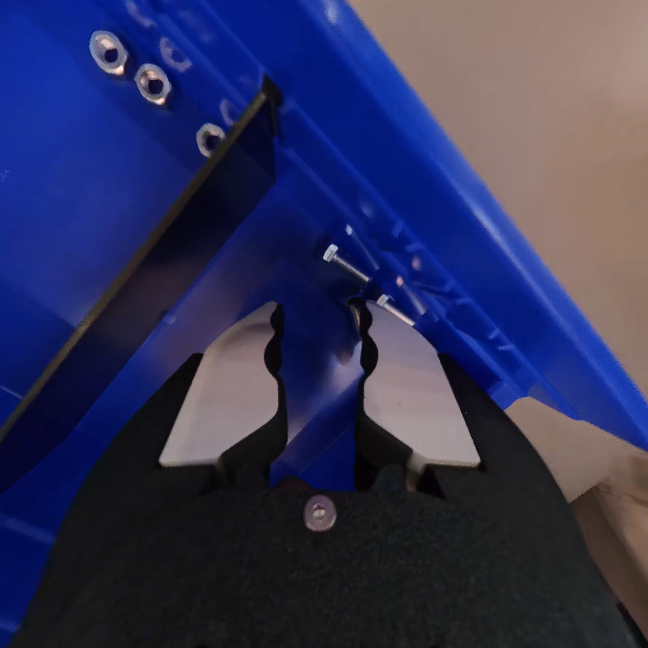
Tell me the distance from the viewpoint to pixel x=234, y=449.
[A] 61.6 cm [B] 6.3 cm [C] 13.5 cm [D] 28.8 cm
[B] 6.3 cm
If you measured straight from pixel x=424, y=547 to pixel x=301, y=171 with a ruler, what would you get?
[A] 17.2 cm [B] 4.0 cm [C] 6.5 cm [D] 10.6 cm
[D] 10.6 cm
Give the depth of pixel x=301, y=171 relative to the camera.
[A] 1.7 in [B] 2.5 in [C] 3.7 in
[C] 3.7 in
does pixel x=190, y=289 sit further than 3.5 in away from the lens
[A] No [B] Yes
[B] Yes
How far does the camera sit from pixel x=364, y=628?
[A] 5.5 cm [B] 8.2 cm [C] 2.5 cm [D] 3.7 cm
[D] 3.7 cm
